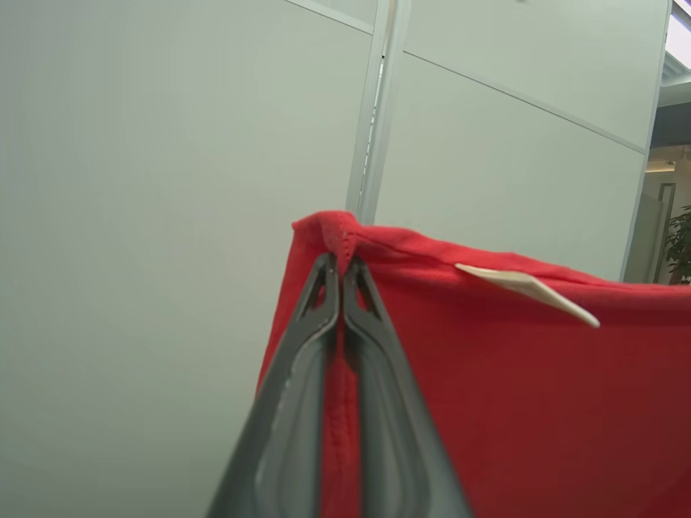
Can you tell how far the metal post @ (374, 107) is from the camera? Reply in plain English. Approximately 26.3 inches.
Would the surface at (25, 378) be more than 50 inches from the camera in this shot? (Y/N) N.
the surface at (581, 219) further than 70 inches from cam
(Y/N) N.
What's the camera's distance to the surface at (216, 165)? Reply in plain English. About 22.3 inches from the camera.
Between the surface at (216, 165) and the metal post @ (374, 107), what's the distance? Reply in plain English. The distance is about 12.6 inches.
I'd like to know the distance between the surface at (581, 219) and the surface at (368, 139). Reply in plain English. I get 25.7 inches.
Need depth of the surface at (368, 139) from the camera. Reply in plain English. Its depth is about 26.5 inches.
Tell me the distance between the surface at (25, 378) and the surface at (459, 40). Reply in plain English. Somewhere around 38.5 inches.
